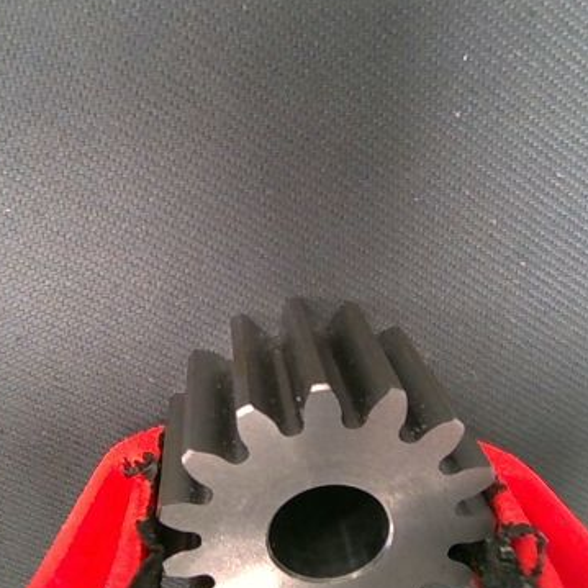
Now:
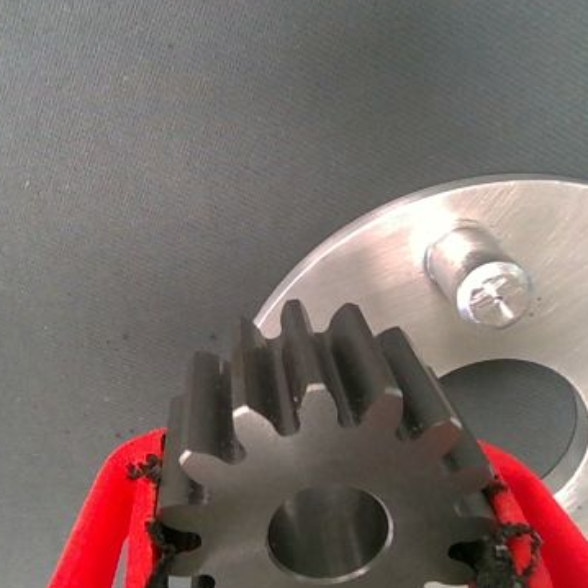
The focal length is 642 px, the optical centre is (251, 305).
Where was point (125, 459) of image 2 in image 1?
on the gripper
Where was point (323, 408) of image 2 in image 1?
moved
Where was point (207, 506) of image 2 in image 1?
moved
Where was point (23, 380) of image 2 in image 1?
out of view
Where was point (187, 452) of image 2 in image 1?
on the gripper
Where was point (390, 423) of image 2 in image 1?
on the gripper
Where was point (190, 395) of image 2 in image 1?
on the gripper
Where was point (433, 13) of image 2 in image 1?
out of view
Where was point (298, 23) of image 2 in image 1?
out of view
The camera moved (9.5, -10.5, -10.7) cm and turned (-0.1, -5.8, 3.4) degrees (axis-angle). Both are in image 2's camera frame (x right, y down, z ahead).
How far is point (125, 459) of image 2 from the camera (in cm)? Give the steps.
Match in image 1: it moves with the camera, so can't triangulate
Estimated depth: about 8.2 cm
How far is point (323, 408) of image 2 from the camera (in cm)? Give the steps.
Match in image 1: it moved, so can't triangulate
Estimated depth: about 7.0 cm
